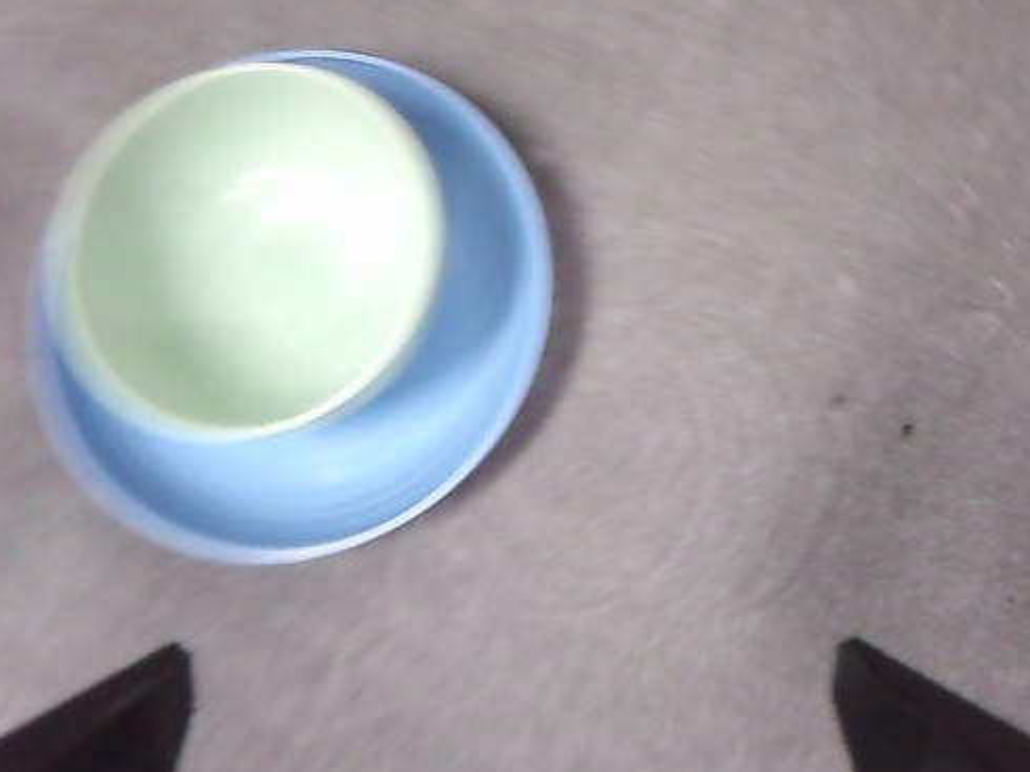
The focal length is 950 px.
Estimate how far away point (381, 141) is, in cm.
32.7
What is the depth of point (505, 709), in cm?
33.0
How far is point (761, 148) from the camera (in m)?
0.355
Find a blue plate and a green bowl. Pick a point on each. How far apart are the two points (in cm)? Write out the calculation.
Blue plate: at (278, 499), depth ≈ 35.0 cm
Green bowl: at (246, 232), depth ≈ 36.9 cm
Gap in the image plane ≈ 10.4 cm
Depth gap = 36.9 - 35.0 = 1.9 cm
Distance = sqrt(gap in the image plane^2 + depth gap^2) = sqrt(10.4^2 + 1.9^2) = 10.6 cm
